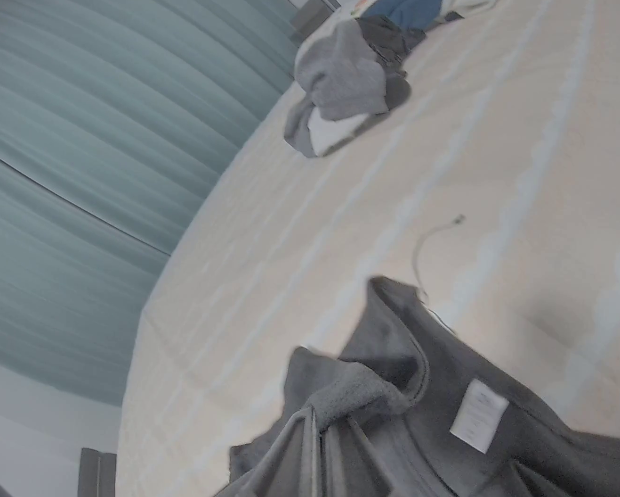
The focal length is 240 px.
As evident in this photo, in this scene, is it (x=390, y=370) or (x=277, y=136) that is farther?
(x=277, y=136)

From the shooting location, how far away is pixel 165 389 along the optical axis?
1.308ft

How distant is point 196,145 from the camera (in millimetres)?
1308

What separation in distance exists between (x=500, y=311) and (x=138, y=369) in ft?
3.225

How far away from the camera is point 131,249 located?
1.332 metres

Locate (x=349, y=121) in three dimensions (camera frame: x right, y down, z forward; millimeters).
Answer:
(50, -166, 303)

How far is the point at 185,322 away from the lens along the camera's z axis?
1.541ft

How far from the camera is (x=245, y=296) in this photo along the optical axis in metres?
0.325

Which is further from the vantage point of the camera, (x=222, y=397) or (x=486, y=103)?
(x=222, y=397)

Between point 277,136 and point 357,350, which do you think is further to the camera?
point 277,136

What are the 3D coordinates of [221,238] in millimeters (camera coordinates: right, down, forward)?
(-203, -25, 549)

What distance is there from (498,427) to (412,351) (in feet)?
0.193

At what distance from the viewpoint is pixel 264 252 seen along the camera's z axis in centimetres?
34.4

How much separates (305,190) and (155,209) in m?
1.346

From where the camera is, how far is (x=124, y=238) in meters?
1.294

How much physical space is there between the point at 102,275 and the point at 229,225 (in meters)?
1.403

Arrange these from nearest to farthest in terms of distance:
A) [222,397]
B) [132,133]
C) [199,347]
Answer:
[222,397], [199,347], [132,133]

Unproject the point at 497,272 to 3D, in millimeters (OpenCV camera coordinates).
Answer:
(110, 11, 121)

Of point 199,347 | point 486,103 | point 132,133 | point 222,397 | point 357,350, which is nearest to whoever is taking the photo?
point 357,350

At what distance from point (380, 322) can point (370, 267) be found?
0.058 metres

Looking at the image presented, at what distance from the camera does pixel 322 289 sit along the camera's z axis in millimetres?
221

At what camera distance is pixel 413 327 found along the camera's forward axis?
13.4cm

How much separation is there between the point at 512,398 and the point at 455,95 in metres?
0.285
